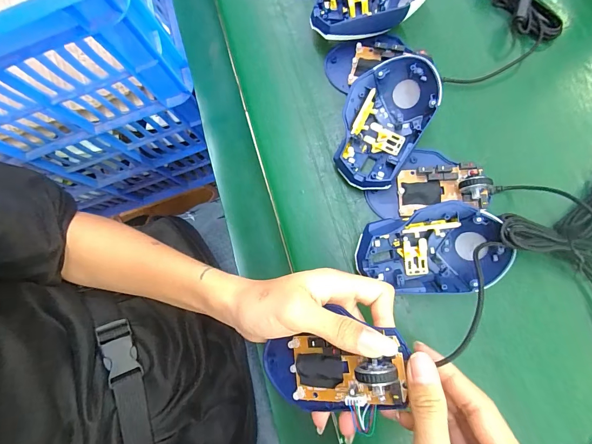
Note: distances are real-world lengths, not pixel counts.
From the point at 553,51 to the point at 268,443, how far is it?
59.1 centimetres

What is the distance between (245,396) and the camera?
1.215ft

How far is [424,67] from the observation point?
0.29 m

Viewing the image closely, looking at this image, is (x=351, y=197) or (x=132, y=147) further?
(x=132, y=147)

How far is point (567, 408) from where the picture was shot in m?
0.27

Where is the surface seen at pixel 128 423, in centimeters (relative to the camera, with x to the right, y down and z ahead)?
(-15.4, 18.6, 29.9)

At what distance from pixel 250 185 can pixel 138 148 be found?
236 mm

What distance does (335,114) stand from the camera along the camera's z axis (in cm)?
33.7

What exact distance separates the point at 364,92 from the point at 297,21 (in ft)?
0.45

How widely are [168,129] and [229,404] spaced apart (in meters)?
0.35

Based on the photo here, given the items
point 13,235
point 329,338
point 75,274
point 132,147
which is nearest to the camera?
point 329,338

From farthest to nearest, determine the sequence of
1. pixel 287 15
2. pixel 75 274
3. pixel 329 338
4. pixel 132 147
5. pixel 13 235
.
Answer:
pixel 132 147 > pixel 287 15 > pixel 75 274 > pixel 13 235 > pixel 329 338

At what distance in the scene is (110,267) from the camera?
30.0 cm

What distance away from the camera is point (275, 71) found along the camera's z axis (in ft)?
1.18

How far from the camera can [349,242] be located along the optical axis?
0.31 metres

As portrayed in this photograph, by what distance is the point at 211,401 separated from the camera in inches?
14.13

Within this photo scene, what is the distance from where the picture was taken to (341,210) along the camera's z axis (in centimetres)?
32.0

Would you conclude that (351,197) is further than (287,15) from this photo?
No

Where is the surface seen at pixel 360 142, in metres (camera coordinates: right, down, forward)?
(0.062, -0.076, 0.312)

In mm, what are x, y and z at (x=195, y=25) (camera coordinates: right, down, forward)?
(-118, -230, 378)

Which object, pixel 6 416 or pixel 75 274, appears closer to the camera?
pixel 6 416

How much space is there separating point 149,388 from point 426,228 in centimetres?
29.4

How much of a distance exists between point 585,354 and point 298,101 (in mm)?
348
